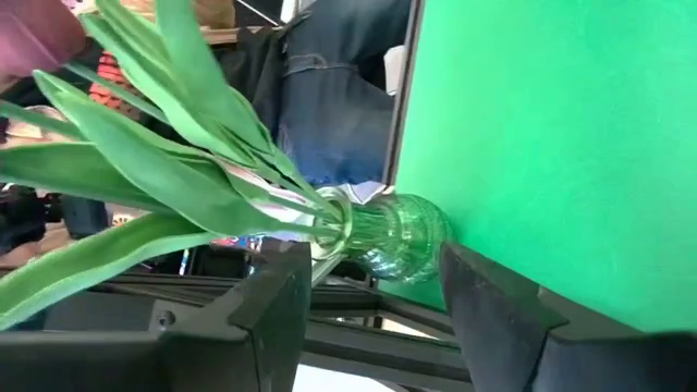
[request] How far do I need to slide sideways to line up with the leaf near 81,265? Give it in centimetres.
[reply] Left by 9.6 cm.
[request] What's the camera's distance to the leaf near 81,265? Give it in centimetres.
[reply] 11.2 cm.
[request] For the gripper to line up with the leaf near 81,265, what vertical move in the end effector's frame is needed? Give it in centimetres.
[reply] Down by 0.5 cm.
